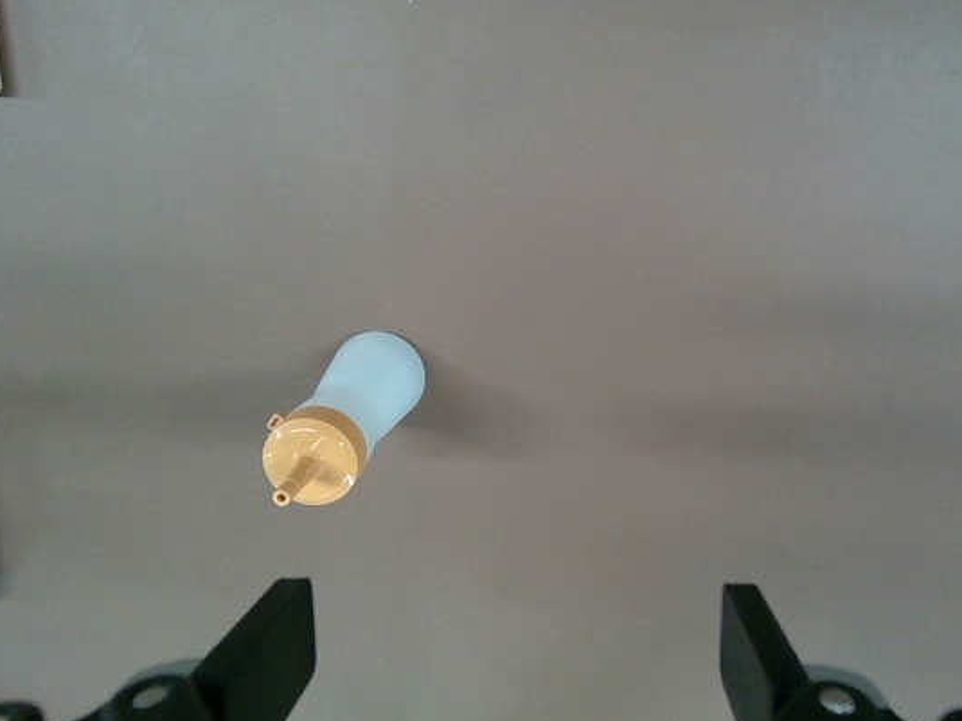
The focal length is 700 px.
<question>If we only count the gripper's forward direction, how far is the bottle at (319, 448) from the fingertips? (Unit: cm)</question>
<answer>21.7 cm</answer>
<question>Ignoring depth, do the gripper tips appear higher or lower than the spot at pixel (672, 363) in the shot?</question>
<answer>lower</answer>
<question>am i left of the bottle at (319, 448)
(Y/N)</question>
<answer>N</answer>
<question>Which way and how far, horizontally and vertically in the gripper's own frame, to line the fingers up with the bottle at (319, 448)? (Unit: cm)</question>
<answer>left 12.4 cm, down 2.2 cm</answer>
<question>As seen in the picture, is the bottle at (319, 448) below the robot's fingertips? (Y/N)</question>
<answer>N</answer>
